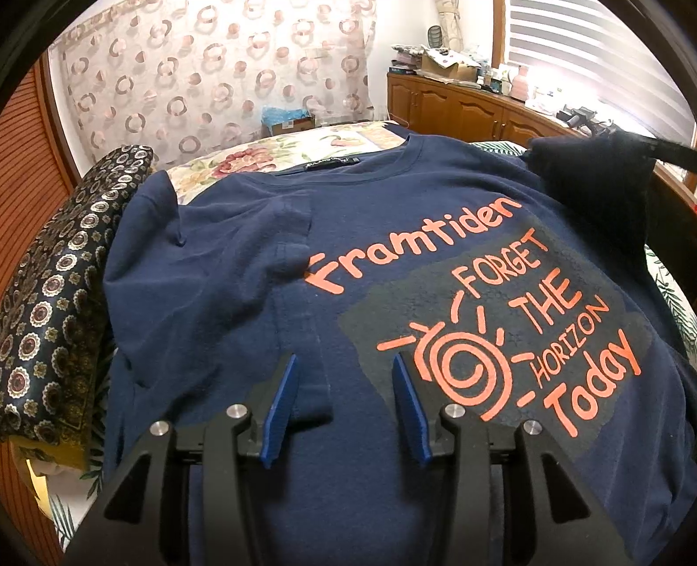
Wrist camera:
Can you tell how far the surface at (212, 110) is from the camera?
It's 139.9 centimeters away.
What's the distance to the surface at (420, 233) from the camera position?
I'd estimate 19.0 centimeters.
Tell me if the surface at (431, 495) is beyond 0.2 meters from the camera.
No.
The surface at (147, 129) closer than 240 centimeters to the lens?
Yes.
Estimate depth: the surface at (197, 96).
Maybe 126.8 centimeters.
